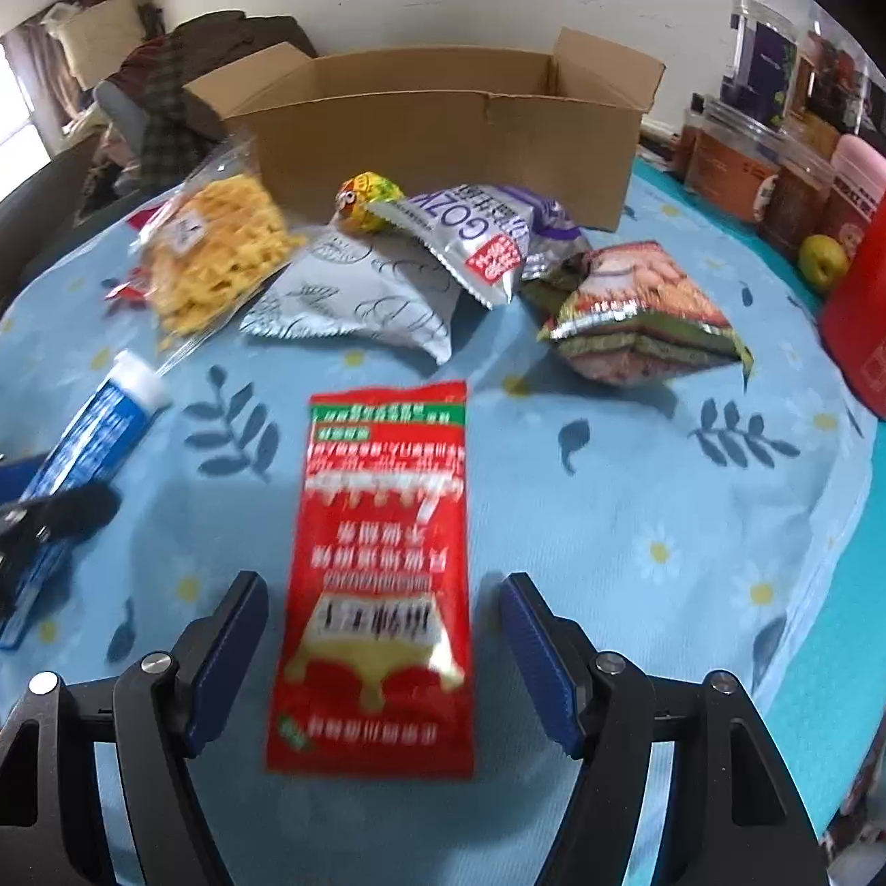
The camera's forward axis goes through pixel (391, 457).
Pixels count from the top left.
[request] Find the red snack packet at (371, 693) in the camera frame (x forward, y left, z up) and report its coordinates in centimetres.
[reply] (10.4, 0.4, -6.3)
